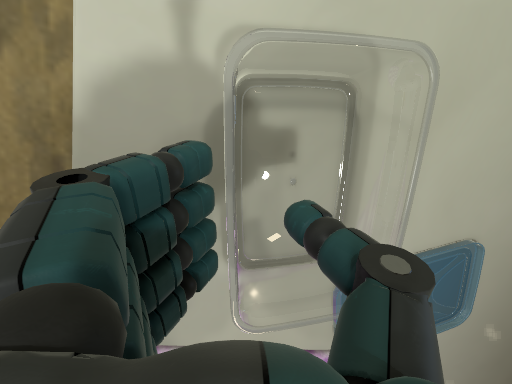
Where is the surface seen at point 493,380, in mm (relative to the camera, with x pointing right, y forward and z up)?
(570, 574, -453)

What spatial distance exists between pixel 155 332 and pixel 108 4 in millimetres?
255

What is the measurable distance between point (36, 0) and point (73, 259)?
1397mm

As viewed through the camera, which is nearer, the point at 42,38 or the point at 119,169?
the point at 119,169

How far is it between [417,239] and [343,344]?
36.1 cm

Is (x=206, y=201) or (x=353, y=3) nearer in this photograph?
(x=206, y=201)

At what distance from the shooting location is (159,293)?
0.427 ft

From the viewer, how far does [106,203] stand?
0.08 metres

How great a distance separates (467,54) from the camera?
28.9cm

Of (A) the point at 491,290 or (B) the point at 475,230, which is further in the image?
(A) the point at 491,290

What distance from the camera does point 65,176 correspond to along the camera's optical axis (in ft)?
0.32

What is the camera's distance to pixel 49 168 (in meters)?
1.10

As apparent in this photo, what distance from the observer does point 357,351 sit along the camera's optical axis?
76 mm

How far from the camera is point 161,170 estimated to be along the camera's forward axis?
11.3 cm

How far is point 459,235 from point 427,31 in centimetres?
30.9

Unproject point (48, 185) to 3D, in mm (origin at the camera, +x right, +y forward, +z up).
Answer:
(-73, 84, 2)

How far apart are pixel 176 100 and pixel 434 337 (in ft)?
0.82

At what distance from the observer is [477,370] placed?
541mm

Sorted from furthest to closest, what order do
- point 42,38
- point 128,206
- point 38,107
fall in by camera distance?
point 38,107 > point 42,38 > point 128,206

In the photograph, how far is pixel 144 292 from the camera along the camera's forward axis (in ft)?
0.40

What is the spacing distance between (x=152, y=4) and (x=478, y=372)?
89.4 cm

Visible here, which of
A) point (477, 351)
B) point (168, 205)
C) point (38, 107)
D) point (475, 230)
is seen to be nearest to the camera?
point (168, 205)

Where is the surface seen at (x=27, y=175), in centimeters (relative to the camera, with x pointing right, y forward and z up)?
(-104.2, 109.1, 7.5)
